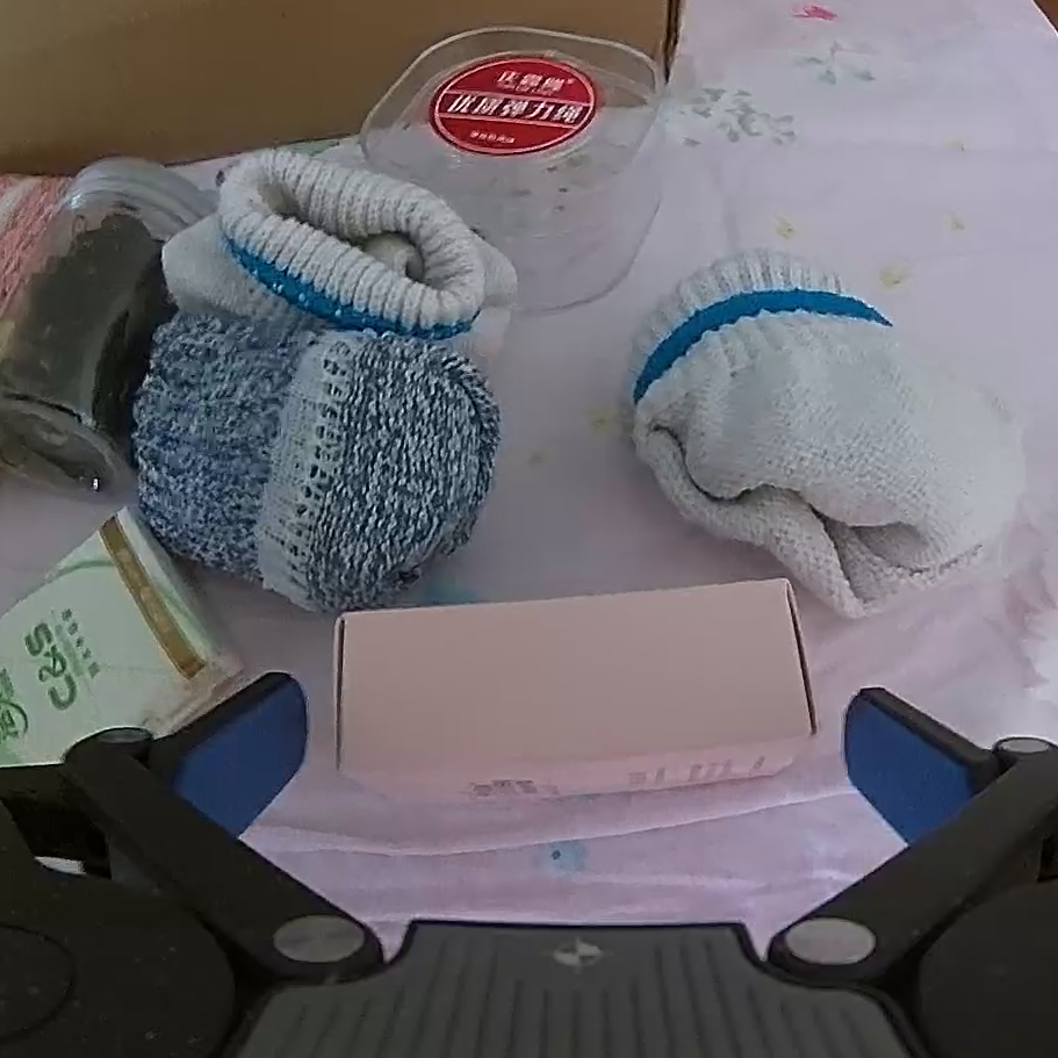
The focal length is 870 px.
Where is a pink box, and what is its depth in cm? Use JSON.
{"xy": [674, 685], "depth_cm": 12.6}
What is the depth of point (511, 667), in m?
0.128
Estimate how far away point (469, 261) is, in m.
0.166
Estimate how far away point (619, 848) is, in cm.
15.9
